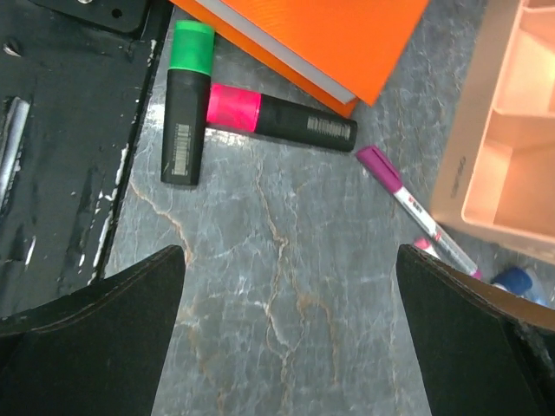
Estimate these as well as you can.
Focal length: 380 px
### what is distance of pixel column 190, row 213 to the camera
about 25.7 centimeters

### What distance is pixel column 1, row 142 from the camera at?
about 23.2 centimeters

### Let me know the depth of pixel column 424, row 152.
about 29.2 centimeters

